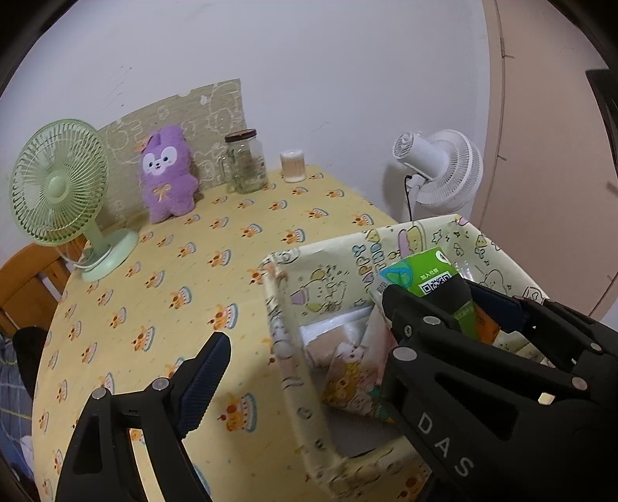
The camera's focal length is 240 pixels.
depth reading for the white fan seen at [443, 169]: 60.4 centimetres
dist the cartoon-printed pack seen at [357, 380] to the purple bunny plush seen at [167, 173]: 52.2 centimetres
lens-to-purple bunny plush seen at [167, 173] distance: 44.2 centimetres
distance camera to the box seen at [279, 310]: 13.6 centimetres
